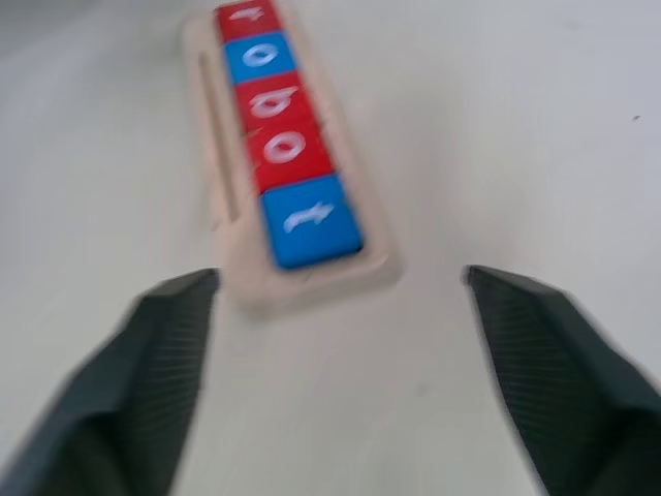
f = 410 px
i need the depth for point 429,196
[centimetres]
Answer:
That's 17.0 centimetres.
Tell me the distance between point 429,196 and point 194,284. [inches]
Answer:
Roughly 4.4 inches in a straight line.
